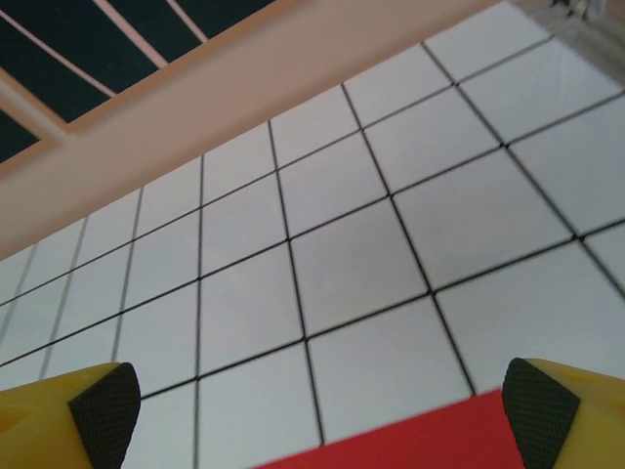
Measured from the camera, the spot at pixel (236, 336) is 13 inches away.
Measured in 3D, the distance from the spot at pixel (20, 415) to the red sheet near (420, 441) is 8 inches.
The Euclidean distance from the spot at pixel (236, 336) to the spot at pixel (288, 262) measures 3 inches.
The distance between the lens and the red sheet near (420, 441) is 9 inches.
